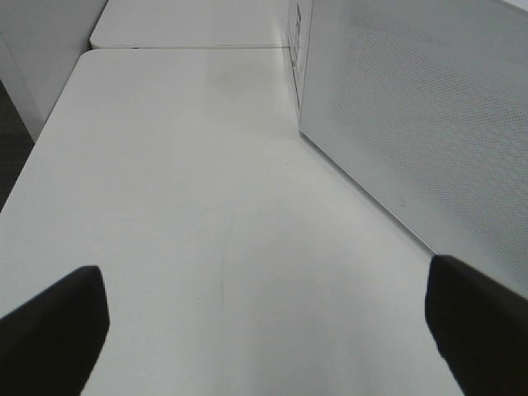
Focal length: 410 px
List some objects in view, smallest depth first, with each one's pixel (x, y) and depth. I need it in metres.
- gray partition panel: [423, 103]; 0.352 m
- gray partition panel: [42, 42]; 0.562 m

